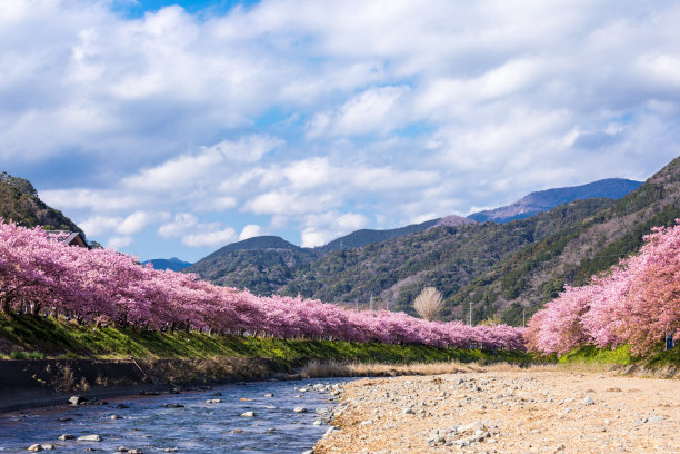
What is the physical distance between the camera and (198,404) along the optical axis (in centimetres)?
2636

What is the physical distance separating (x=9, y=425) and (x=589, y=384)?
84.1 ft

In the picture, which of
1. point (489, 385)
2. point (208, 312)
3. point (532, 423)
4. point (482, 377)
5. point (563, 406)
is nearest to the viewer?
point (532, 423)

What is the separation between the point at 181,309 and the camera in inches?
1866

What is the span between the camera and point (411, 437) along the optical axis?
49.3 feet

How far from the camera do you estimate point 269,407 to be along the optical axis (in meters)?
26.5

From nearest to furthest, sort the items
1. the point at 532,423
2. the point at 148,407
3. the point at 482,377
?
the point at 532,423
the point at 148,407
the point at 482,377

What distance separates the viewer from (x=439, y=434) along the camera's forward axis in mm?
14625

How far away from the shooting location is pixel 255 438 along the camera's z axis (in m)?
17.8

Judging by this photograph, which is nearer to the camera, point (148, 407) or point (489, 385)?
point (148, 407)

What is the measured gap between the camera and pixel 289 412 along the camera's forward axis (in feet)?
82.5

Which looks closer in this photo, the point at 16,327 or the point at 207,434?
the point at 207,434

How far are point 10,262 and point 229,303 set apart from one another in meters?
32.2

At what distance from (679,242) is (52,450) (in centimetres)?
3001

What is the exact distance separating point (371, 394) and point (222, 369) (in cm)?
1399

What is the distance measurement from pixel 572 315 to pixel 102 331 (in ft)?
135

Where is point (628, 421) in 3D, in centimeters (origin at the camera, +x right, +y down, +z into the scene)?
(705, 474, 1373)

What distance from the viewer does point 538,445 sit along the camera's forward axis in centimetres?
1188

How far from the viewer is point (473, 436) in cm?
1330

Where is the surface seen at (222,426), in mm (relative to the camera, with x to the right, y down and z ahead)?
(-4162, 7081, 19953)

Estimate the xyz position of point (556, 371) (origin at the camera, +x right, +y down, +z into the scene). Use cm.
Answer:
(2072, 1379, 5388)

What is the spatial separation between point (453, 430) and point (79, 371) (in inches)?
712
